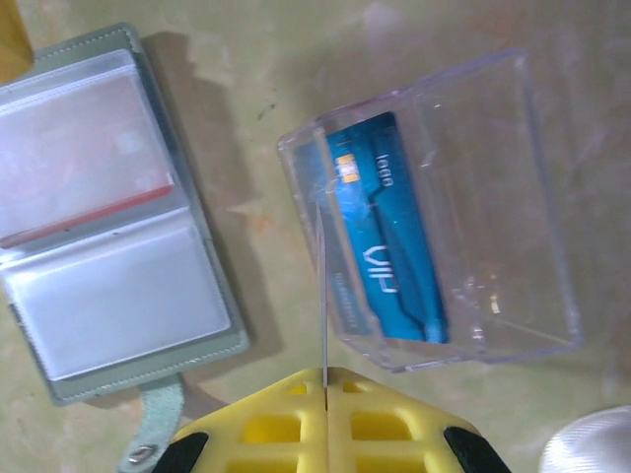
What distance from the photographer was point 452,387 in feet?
0.665

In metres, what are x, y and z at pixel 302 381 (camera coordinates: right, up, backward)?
(-0.003, -0.031, -0.082)

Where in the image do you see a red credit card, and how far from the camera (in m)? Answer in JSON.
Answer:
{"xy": [84, 148], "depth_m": 0.168}

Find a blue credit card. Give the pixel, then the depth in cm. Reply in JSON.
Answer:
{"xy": [381, 236], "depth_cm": 15.3}

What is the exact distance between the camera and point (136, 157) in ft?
0.557

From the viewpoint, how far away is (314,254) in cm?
18.9

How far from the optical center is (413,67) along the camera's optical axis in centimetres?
17.7

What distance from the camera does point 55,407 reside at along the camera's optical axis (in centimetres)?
19.9

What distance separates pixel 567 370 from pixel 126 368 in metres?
0.228

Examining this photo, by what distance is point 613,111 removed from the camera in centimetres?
18.2

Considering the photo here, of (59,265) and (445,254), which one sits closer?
(445,254)

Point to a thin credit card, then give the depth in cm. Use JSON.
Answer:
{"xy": [321, 286], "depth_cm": 18.4}

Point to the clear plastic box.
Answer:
(434,208)

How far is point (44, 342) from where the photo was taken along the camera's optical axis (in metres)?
0.185

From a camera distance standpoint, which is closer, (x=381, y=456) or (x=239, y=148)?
(x=381, y=456)

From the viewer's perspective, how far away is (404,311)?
15.7 centimetres

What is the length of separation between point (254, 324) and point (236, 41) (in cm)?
13.5

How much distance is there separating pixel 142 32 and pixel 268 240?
0.363ft

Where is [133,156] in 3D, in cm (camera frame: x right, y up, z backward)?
(-8.2, 3.6, -17.0)

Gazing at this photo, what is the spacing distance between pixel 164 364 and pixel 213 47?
152 mm
